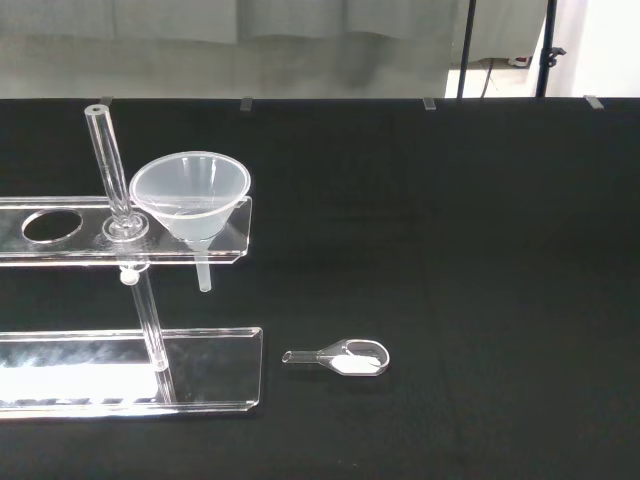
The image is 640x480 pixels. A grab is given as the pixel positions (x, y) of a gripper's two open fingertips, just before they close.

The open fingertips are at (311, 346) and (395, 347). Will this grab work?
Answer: No

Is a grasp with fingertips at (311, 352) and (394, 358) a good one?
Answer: Yes

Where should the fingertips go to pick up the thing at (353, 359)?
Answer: [[312, 351], [394, 364]]

